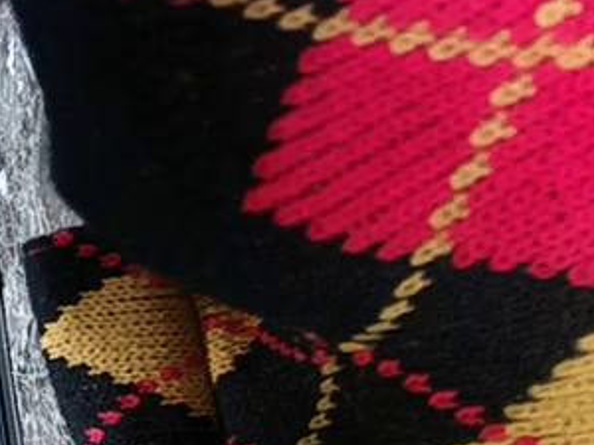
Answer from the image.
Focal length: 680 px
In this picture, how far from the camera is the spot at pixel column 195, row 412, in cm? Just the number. 9.0
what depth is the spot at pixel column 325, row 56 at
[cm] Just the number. 5.5
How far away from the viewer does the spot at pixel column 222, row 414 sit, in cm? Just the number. 9.2
